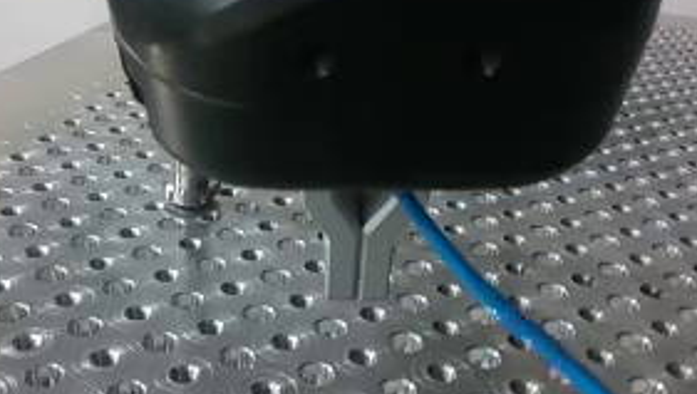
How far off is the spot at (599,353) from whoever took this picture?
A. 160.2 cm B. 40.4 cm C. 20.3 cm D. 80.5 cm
C. 20.3 cm
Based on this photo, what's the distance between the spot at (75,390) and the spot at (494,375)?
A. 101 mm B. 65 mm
A. 101 mm
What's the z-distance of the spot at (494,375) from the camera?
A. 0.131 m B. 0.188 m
B. 0.188 m
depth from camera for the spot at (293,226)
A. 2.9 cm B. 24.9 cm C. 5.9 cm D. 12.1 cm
B. 24.9 cm
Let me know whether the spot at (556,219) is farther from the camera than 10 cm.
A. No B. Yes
B. Yes
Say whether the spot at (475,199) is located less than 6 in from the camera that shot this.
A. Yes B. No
B. No
